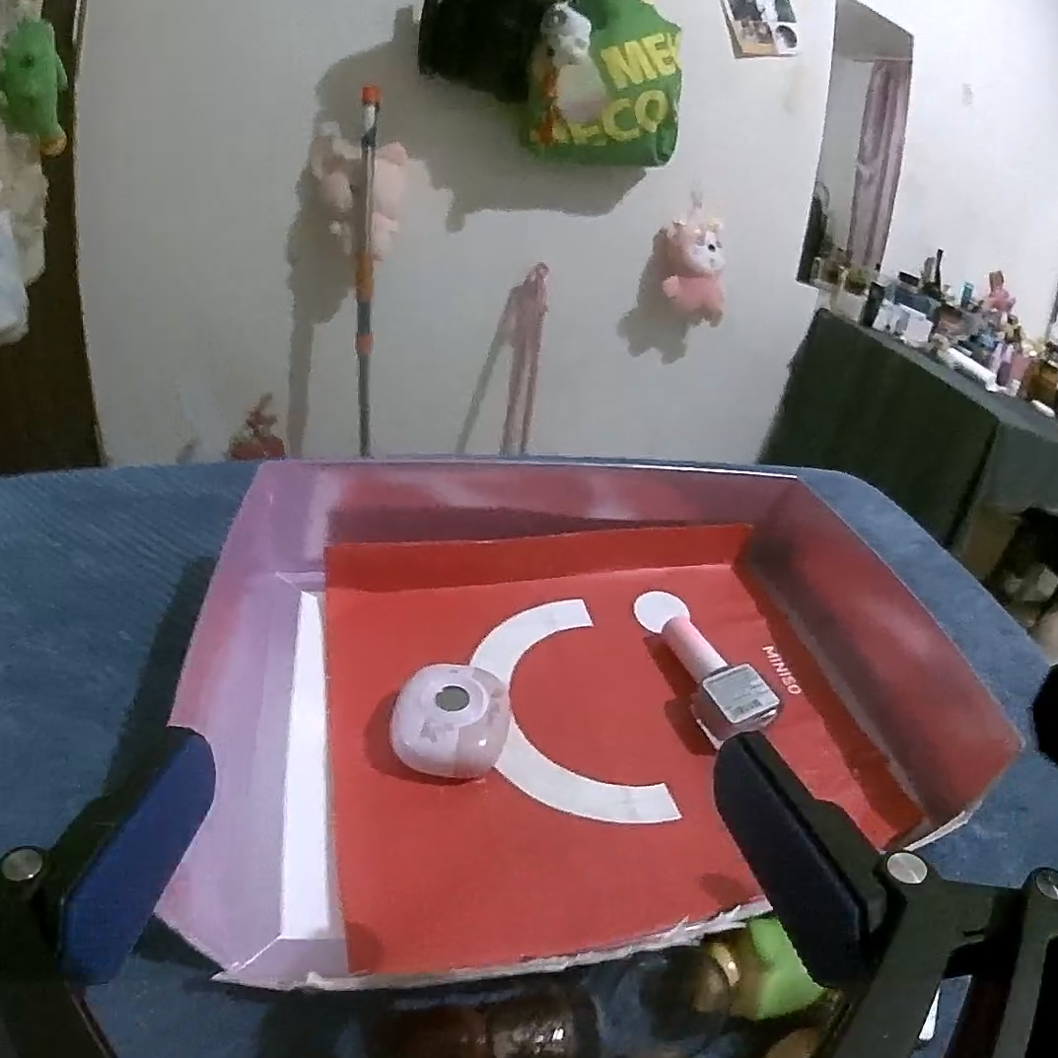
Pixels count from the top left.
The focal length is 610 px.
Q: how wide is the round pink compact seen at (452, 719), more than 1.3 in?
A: yep
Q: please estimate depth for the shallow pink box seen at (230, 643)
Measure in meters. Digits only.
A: 0.233
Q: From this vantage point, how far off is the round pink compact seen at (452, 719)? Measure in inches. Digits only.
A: 9.0
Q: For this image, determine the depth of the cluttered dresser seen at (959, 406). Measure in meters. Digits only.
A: 0.886
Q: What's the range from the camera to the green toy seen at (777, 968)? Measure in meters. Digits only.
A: 0.139
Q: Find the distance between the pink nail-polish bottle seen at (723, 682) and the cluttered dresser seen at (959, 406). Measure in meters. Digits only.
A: 1.144
